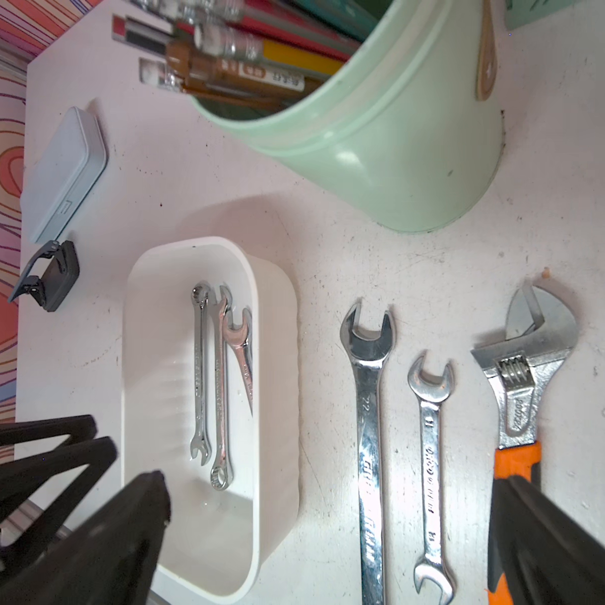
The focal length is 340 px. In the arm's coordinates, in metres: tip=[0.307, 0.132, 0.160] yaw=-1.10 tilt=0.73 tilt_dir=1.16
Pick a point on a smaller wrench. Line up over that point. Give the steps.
Smaller wrench: at (199, 446)
Spot straight below the gripper: (450, 401)
Error right in the picture ≈ -0.246 m
Error up in the picture ≈ -0.067 m
Picture right, in the arm's axes = (cos(yaw), sin(yaw)) = (cos(-1.10), sin(-1.10)) = (0.454, -0.891)
Picture up, in the arm's axes = (-sin(yaw), cos(yaw)) = (0.891, 0.454)
Move = error right * picture right + error up * picture up = -0.246 * (0.454, -0.891) + (-0.067) * (0.891, 0.454) = (-0.171, 0.189) m
Goal = tip + move = (0.307, 0.132) + (-0.171, 0.189) = (0.136, 0.321) m
Length of the move = sqrt((-0.171)^2 + 0.189^2) = 0.255 m
Lined up already (within 0.02 m)? 0.255 >= 0.02, so no
